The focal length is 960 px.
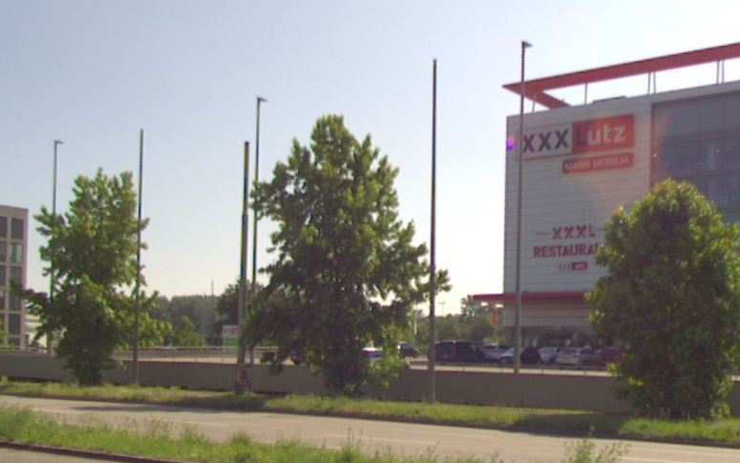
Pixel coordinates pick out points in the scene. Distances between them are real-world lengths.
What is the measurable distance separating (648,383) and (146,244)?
1065 inches

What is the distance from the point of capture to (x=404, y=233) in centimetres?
3612

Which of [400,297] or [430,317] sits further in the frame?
[400,297]

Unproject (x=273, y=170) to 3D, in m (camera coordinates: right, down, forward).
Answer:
(-3.59, -2.21, 36.14)

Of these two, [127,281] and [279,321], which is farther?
[127,281]

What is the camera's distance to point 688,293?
26183 mm

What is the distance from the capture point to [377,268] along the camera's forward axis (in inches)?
1414

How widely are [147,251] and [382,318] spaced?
1651 cm

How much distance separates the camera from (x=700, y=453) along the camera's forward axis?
17.8m

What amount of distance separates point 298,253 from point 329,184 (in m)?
3.09

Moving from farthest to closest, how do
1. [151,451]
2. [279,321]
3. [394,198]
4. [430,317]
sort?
1. [394,198]
2. [279,321]
3. [430,317]
4. [151,451]

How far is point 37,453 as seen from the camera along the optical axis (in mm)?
12961

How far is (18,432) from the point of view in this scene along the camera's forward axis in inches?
540

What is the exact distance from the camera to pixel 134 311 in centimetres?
4594

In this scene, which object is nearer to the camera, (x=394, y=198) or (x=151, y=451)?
(x=151, y=451)

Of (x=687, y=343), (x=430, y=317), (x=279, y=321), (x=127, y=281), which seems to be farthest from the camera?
(x=127, y=281)

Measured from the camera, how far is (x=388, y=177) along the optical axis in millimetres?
36868

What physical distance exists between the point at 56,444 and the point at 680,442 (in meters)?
13.8

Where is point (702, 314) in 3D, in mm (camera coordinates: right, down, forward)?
(9214, 2266, 26395)

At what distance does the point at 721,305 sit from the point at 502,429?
288 inches

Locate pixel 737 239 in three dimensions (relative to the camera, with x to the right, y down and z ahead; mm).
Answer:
(10662, 238, 27765)

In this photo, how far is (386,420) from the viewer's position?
85.5ft

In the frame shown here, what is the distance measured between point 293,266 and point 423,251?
5.01 meters
